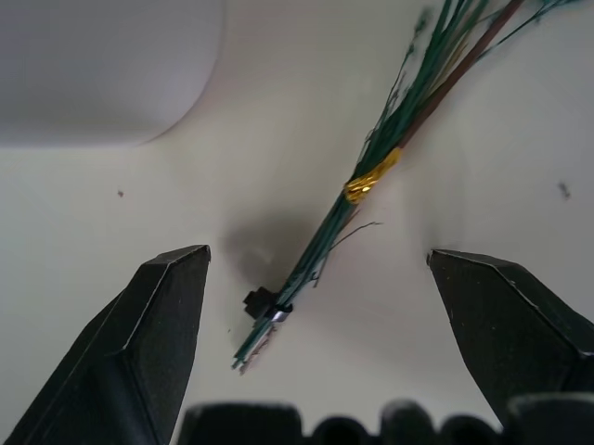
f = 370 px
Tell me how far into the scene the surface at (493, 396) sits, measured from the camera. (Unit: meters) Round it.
0.08 meters

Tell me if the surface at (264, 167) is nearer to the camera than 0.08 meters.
no

